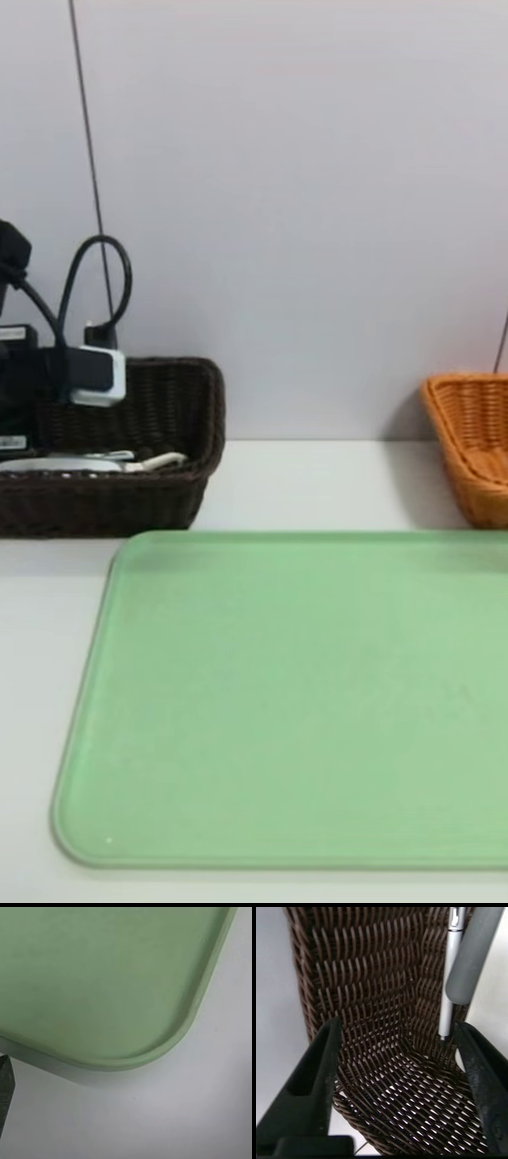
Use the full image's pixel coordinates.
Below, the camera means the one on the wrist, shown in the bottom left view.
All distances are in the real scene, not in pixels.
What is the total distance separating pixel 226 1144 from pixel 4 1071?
0.10m

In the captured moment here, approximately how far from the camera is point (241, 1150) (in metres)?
0.18

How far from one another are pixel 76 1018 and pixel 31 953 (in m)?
0.03

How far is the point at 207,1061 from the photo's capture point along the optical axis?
0.637 ft

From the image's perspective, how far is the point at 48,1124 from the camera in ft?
0.59

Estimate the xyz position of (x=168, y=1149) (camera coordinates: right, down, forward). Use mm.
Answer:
(16, 44, 178)

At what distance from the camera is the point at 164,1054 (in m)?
0.19

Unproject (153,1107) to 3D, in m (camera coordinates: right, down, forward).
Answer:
(0.011, 0.029, 0.184)

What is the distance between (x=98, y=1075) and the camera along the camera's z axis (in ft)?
0.62

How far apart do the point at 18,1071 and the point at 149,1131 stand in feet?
0.18

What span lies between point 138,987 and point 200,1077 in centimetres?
4.5

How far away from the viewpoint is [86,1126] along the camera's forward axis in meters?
0.18

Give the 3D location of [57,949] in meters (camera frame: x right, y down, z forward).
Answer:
(-0.028, -0.033, 0.207)

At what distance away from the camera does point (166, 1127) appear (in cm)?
18.1

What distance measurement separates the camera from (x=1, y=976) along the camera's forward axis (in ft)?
0.66

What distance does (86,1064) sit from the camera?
18.4cm
